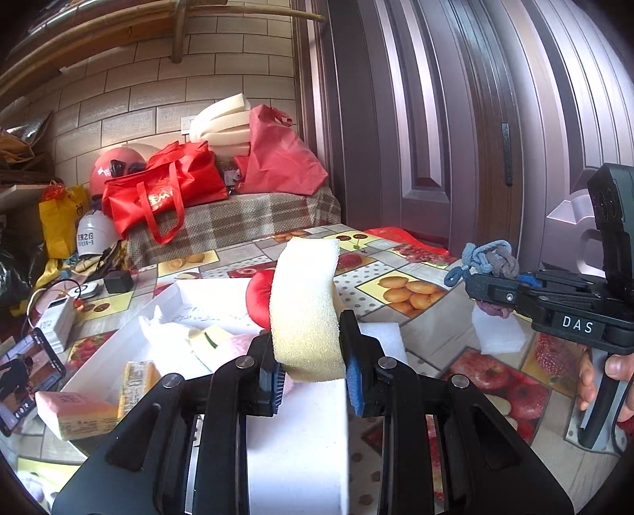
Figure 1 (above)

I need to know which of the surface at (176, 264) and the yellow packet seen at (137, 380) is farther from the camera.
surface at (176, 264)
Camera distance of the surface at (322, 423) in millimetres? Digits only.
161
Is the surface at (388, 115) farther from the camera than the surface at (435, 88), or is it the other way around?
surface at (388, 115)
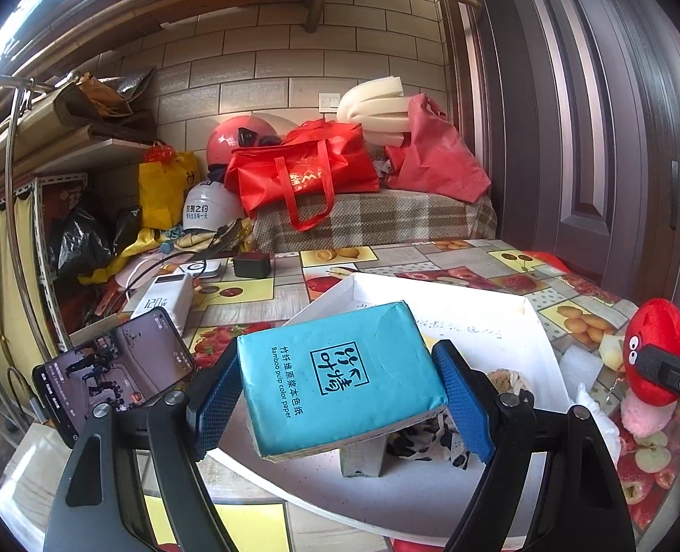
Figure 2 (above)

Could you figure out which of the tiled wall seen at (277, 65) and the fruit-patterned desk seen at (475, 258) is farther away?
tiled wall
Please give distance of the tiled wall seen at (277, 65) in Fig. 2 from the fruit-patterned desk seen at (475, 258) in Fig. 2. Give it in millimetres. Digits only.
994
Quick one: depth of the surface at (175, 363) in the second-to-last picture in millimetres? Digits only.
225
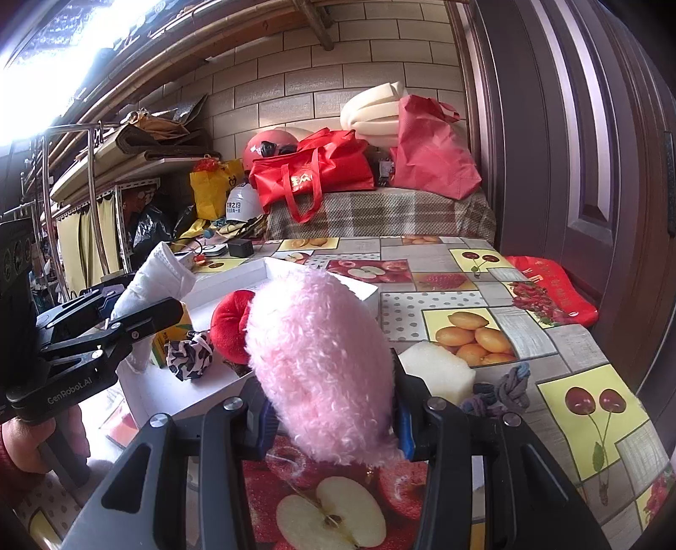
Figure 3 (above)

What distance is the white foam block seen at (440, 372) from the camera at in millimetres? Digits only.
180
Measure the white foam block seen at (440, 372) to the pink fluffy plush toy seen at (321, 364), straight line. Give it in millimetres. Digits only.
145
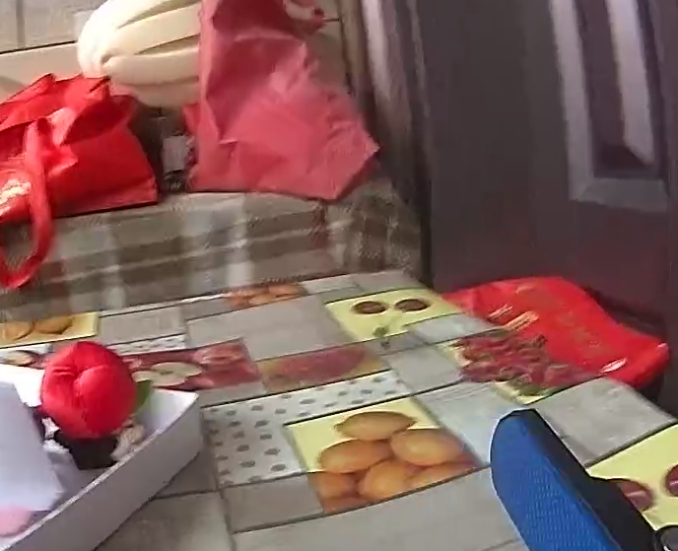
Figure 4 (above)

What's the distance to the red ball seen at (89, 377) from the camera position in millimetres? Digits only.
364
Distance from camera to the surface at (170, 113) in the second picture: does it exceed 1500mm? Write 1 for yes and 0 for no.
0
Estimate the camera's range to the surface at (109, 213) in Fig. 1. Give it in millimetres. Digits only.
580
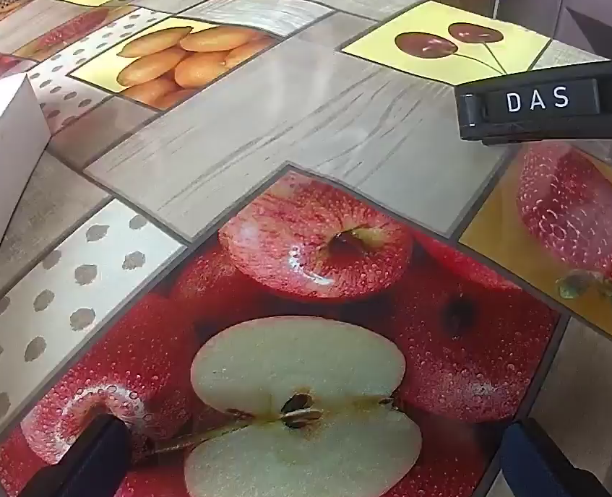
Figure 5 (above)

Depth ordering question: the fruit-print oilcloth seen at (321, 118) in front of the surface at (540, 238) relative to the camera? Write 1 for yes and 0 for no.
0
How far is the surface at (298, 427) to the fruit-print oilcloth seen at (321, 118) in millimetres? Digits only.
143
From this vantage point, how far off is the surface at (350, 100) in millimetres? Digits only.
212
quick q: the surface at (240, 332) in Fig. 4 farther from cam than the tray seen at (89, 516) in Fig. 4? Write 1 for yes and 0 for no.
1
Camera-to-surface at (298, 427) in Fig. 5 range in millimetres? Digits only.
110
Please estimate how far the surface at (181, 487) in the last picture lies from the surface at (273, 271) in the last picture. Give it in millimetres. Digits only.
73
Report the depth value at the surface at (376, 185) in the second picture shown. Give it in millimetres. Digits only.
771
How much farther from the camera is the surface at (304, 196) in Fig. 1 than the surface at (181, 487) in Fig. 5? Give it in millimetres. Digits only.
683
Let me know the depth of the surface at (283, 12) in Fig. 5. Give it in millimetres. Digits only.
292
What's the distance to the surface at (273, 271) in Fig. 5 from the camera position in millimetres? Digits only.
144
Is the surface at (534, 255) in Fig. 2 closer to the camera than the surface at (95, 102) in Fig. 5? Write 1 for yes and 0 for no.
0
